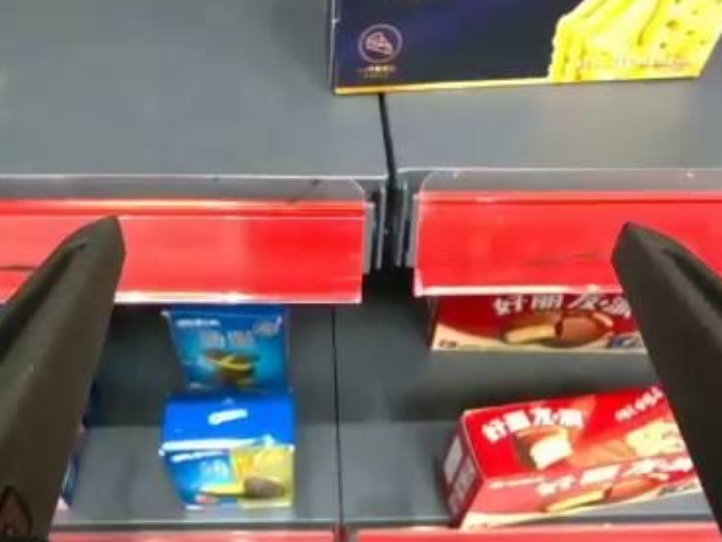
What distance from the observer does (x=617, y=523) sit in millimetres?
554

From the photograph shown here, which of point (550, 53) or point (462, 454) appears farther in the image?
point (462, 454)

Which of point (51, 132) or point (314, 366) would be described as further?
point (314, 366)

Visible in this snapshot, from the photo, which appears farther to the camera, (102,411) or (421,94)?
(102,411)

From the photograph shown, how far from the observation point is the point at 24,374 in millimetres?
82

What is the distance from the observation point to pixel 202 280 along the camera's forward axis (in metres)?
0.234

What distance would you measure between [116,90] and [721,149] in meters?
0.232

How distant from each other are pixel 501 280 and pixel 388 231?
4.5cm

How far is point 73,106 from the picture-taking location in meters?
0.243

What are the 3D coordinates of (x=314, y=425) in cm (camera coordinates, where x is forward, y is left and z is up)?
(59.7, 4.4, -14.3)

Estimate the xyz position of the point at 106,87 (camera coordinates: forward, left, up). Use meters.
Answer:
(0.252, 0.102, 0.074)

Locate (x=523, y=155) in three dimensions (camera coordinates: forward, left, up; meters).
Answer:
(0.237, -0.059, 0.042)

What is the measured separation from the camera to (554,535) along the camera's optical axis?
55.0 cm

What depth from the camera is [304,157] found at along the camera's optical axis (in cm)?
23.1

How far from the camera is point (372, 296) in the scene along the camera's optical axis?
2.222 ft

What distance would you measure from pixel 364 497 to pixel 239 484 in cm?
11.8

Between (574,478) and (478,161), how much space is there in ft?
1.111

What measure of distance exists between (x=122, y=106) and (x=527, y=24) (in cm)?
15.8

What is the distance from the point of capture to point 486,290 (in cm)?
24.1

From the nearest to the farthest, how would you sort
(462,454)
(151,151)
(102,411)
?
(151,151) < (462,454) < (102,411)

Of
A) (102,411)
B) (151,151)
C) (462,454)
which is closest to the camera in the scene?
(151,151)

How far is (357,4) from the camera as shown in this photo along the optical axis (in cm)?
22.9

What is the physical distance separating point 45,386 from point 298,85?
0.641ft
